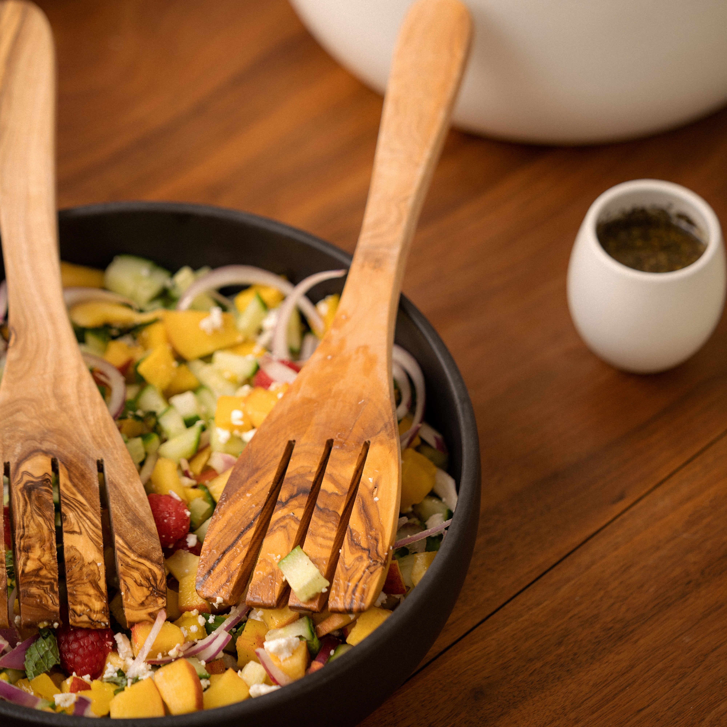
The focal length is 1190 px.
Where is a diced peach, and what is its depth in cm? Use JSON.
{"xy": [198, 334], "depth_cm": 49.1}
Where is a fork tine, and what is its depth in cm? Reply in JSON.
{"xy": [34, 541], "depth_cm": 41.3}
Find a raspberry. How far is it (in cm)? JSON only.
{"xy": [84, 650], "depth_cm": 41.2}
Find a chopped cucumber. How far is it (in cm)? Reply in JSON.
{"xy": [135, 278], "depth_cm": 50.6}
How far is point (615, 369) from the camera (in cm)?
51.7
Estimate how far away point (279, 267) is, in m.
0.501
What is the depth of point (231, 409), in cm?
47.0
